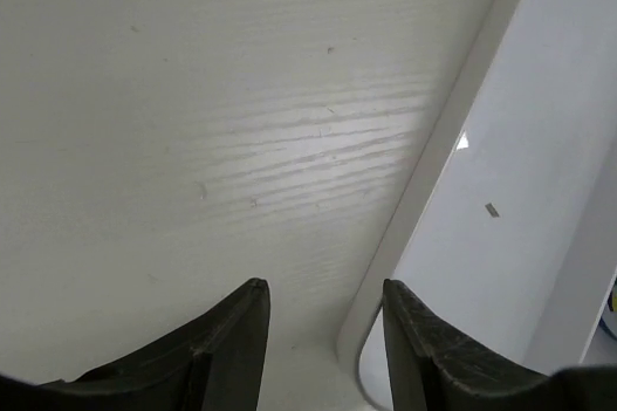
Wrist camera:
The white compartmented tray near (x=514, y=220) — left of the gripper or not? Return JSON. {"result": false}
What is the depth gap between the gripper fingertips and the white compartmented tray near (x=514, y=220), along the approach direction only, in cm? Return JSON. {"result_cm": 5}
